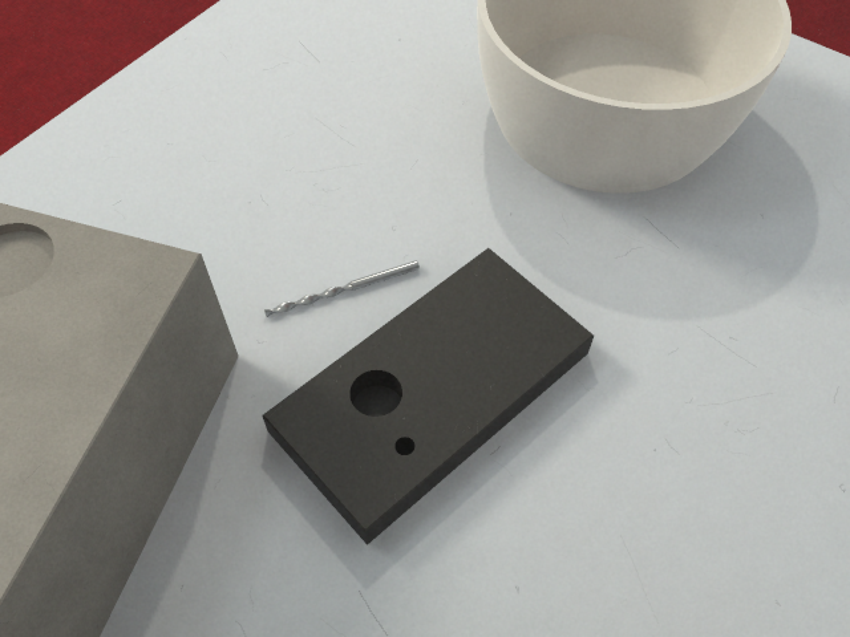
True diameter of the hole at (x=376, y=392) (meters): 0.018 m
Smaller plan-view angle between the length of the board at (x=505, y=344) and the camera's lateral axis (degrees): 42°
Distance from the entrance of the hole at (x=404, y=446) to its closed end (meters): 0.010 m
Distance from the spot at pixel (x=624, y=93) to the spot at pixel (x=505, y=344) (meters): 0.151 m
